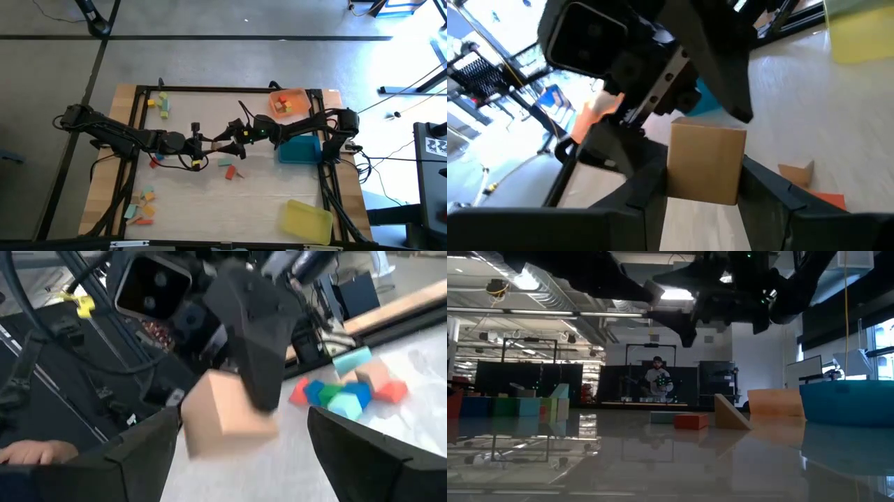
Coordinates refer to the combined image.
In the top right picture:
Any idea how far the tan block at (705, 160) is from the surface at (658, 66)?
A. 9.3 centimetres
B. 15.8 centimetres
A.
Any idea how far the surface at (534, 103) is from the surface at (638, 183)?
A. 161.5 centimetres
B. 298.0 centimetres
B.
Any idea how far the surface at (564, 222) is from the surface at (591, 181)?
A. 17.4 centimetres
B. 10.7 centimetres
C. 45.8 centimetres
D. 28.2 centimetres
C.
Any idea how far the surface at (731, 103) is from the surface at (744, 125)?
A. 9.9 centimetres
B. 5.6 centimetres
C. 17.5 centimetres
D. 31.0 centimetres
D.
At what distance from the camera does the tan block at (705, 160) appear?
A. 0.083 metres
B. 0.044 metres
A.
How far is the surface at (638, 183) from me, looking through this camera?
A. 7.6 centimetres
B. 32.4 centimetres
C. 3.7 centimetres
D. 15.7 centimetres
A.
